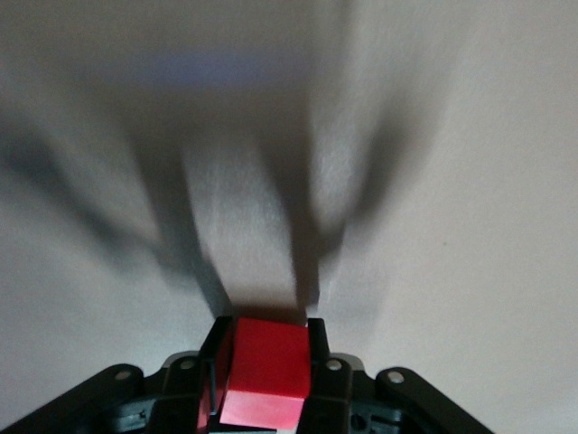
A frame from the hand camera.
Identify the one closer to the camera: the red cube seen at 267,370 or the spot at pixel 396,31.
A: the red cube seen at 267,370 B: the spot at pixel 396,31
B
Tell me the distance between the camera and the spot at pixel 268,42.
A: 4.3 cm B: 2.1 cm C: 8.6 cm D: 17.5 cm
C
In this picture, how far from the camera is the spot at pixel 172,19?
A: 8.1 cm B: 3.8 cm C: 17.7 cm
A
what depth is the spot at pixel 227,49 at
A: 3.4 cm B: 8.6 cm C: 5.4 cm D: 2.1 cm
B
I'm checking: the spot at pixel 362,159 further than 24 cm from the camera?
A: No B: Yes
A
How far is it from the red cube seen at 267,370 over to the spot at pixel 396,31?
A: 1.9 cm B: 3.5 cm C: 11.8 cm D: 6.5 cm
C
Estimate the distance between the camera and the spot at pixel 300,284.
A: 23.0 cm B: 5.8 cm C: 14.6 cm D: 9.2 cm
C
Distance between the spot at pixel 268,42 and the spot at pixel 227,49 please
1.0 cm.
